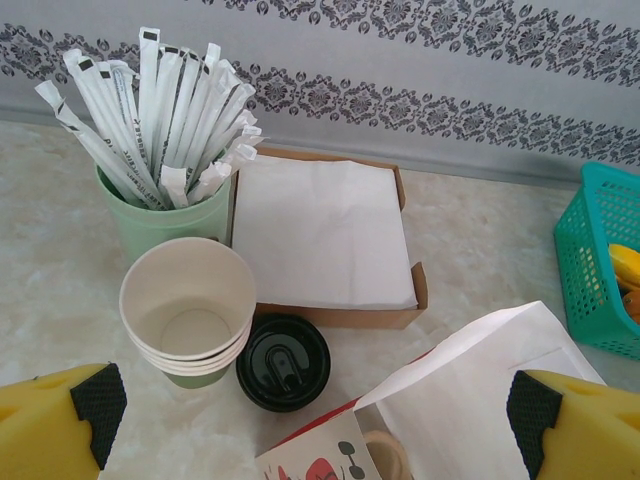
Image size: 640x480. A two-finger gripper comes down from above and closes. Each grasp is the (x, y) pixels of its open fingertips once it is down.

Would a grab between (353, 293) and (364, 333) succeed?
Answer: Yes

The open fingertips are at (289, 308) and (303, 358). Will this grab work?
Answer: No

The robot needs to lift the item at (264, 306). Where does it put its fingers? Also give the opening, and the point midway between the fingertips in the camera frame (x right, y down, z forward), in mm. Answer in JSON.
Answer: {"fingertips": [[369, 298], [375, 329]], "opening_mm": 34, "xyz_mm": [61, 73, 408]}

